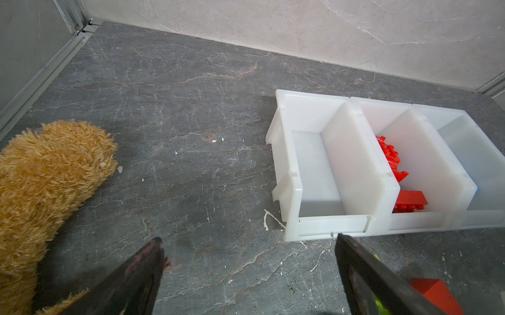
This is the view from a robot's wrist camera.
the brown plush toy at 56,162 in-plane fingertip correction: Left by 0.165 metres / up by 0.013 metres
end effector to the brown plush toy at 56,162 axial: 0.067 metres
